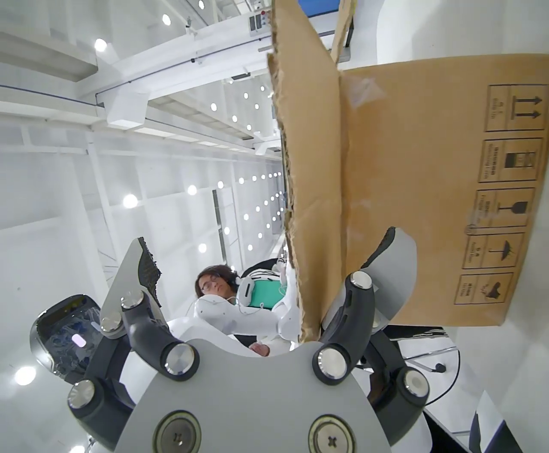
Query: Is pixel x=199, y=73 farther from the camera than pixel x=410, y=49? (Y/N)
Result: Y.
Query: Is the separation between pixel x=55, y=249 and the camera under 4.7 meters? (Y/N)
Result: Y.
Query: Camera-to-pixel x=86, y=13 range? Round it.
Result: 2.6 meters.
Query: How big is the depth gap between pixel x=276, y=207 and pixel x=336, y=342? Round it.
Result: 6.6 meters.
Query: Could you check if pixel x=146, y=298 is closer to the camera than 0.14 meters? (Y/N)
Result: Y.
